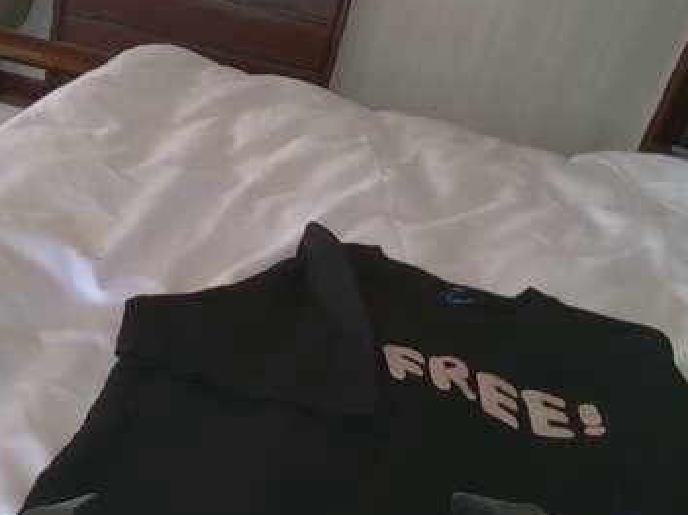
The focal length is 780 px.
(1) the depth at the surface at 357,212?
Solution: ~3.0 feet
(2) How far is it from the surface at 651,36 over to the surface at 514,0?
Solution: ~2.1 feet
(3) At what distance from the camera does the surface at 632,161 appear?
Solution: ~5.9 feet
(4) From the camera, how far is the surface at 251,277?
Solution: ~2.1 feet
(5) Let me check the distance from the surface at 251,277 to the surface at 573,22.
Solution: ~11.3 feet
